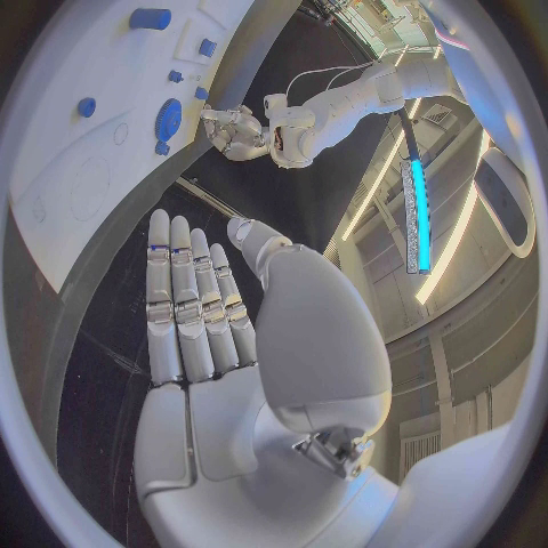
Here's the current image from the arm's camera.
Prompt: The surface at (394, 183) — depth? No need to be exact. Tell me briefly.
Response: The depth is 8 ft.

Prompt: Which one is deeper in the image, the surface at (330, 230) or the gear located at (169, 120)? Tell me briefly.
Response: I'd go with the surface at (330, 230).

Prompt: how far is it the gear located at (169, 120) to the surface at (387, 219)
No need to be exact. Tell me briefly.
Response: Straight line: 9 ft.

